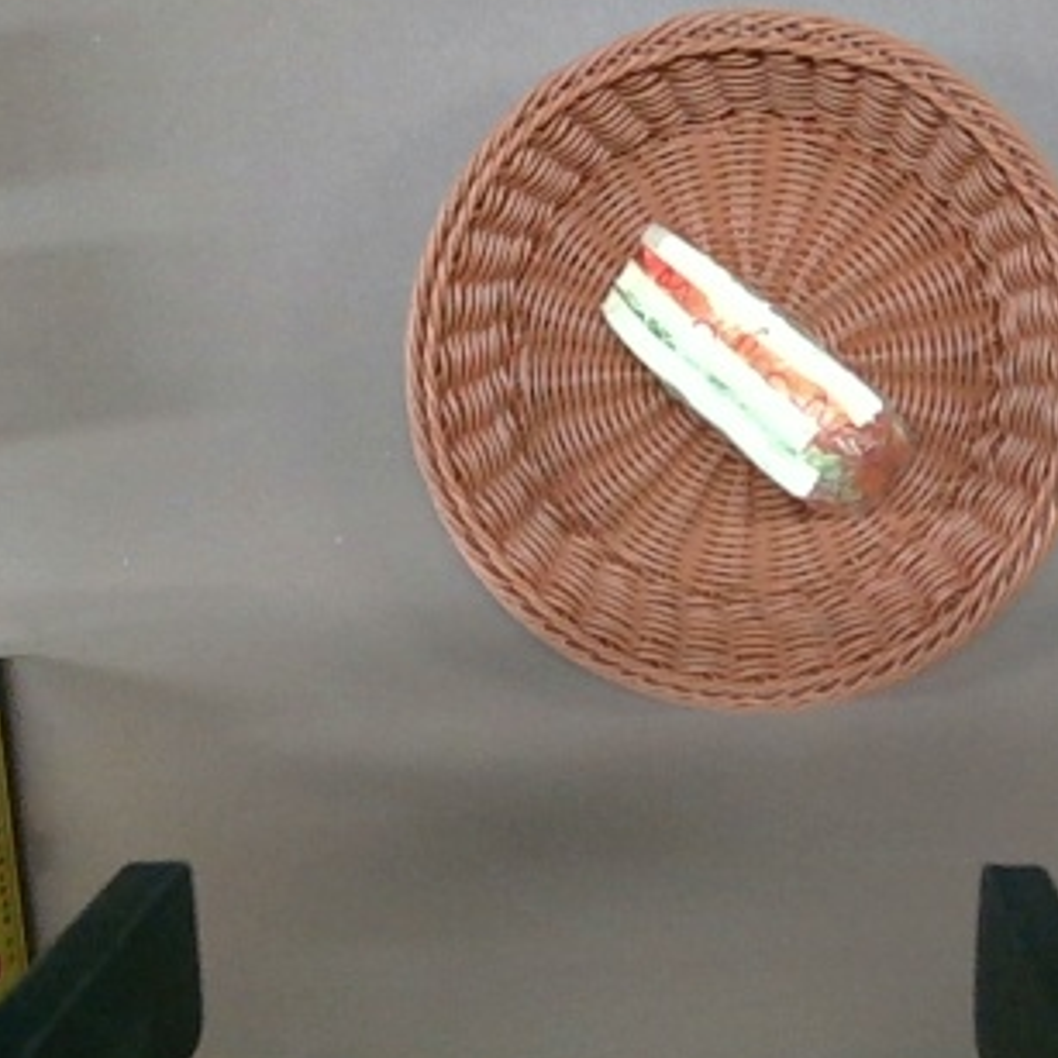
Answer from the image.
Question: Gust hitting the sandwich on its centre-facing side: would it move left or right in the photo?
Answer: right

Question: If someone subtracted the length of the sandwich from the length of the round reddish-brown basket at (518,480) and got a negative number, did they make an error?
Answer: yes

Question: In the sentence 'the sandwich is ___ than the round reddish-brown basket at (518,480)', which word makes the sentence false, bigger or smaller?
Answer: bigger

Question: Which way, left or right, is the wrong direction to pan the camera to centre the sandwich?
Answer: left

